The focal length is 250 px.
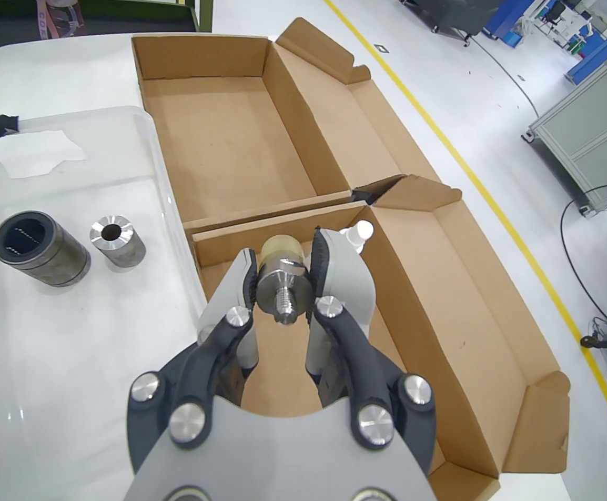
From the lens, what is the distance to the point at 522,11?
3.059m

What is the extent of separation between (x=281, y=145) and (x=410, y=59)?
2471mm

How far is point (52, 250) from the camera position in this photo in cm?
20.1

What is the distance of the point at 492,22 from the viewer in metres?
3.183

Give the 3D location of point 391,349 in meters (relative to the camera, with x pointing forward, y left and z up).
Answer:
(0.321, -0.111, -0.126)

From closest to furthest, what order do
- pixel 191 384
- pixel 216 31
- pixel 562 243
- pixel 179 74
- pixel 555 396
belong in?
pixel 191 384, pixel 555 396, pixel 179 74, pixel 216 31, pixel 562 243

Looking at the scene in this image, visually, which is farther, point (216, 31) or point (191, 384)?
point (216, 31)

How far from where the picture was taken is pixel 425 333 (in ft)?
0.932

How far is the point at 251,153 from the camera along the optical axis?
1.241 ft

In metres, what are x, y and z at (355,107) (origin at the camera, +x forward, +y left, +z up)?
(0.498, -0.103, 0.284)

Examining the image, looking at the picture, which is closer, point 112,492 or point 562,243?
point 112,492

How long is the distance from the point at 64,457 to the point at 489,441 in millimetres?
408

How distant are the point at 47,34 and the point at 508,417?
1.220 meters

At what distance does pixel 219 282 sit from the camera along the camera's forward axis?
290 millimetres

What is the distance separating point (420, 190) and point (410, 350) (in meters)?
0.213

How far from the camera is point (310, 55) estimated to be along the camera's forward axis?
1.483 ft

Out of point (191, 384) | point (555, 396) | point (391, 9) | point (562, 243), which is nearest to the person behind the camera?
point (191, 384)

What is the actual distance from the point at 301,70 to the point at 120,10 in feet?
2.473

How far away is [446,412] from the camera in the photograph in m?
0.275

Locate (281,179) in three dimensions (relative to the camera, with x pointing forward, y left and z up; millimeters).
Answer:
(375, 35, 105)

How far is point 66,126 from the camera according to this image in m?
0.221

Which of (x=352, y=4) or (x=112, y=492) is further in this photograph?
(x=352, y=4)

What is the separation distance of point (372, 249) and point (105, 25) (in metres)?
1.010
